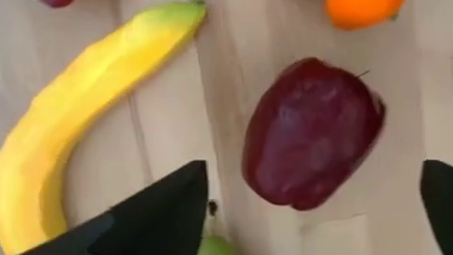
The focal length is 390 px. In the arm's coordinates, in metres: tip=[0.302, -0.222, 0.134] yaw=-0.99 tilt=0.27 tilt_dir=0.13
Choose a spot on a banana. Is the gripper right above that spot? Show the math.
Banana: pixel (59, 123)
Where the gripper would land: (278, 131)
Error right in the image ≈ -0.116 m
Error up in the image ≈ 0.003 m
Image right, in the arm's axes = (cos(yaw), sin(yaw)) = (cos(-0.99), sin(-0.99)) = (0.549, -0.836)
Image up, in the arm's axes = (-sin(yaw), cos(yaw)) = (0.836, 0.549)
Move = error right · image right + error up · image up = -0.116 · (0.549, -0.836) + 0.003 · (0.836, 0.549) = (-0.061, 0.099) m
Goal = tip + move = (0.302, -0.222) + (-0.061, 0.099) = (0.241, -0.123) m
Distance to move = √((-0.061)² + 0.099²) = 0.116 m
Lined up (within 0.02 m)? 0.116 ≥ 0.02, so no
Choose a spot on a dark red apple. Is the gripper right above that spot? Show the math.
Dark red apple: pixel (311, 134)
Where the gripper would land: (278, 131)
Error right in the image ≈ 0.015 m
Error up in the image ≈ 0.000 m
Image right, in the arm's axes = (cos(yaw), sin(yaw)) = (cos(-0.99), sin(-0.99)) = (0.549, -0.836)
Image up, in the arm's axes = (-sin(yaw), cos(yaw)) = (0.836, 0.549)
Move = error right · image right + error up · image up = 0.015 · (0.549, -0.836) + 0.000 · (0.836, 0.549) = (0.008, -0.013) m
Goal = tip + move = (0.302, -0.222) + (0.008, -0.013) = (0.310, -0.235) m
Distance to move = √(0.008² + (-0.013)²) = 0.015 m
Lined up (within 0.02 m)? 0.015 < 0.02, so yes
